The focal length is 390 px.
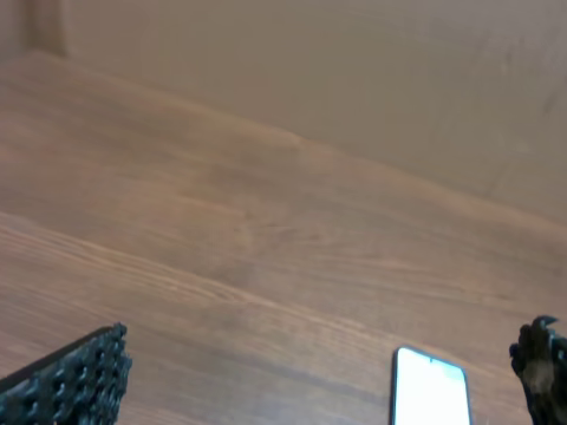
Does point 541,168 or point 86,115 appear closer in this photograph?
point 86,115

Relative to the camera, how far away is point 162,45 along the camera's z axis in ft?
2.176

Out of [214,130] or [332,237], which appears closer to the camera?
[332,237]

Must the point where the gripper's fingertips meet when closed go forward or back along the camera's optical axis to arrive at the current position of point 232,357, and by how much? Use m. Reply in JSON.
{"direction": "forward", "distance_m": 0.255}

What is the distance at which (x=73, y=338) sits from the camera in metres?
0.333

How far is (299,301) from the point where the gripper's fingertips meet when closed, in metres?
0.325

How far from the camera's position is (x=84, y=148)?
530mm

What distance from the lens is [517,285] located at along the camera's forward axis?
51.9 centimetres

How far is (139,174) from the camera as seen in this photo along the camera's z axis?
514 mm

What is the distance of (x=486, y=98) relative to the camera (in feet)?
1.963

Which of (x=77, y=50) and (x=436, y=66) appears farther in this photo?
(x=77, y=50)

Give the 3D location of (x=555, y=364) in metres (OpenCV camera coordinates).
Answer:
(0.058, 0.032, 0.077)

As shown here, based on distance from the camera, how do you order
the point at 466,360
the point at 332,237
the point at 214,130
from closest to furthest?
1. the point at 466,360
2. the point at 332,237
3. the point at 214,130

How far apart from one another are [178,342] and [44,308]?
0.393 feet

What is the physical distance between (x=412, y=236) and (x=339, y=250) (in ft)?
0.430

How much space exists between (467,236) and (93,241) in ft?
1.673

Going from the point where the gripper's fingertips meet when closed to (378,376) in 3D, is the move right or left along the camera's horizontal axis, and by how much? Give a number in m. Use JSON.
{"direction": "right", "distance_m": 0.087}

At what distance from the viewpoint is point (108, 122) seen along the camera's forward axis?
58.9cm

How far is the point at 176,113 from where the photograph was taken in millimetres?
650

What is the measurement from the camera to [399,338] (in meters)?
0.406

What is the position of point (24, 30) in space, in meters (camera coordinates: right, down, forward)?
(-0.449, -0.318, 0.696)

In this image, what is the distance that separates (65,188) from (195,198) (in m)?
0.147

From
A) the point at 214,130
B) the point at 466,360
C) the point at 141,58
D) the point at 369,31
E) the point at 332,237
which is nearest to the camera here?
the point at 466,360

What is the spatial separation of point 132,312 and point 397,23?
529mm

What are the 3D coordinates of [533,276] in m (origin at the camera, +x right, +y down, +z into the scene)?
(0.371, 0.096, 0.541)

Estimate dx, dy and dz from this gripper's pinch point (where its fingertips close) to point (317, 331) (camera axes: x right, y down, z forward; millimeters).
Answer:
(29, 88, 296)

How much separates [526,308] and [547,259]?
15.2 centimetres
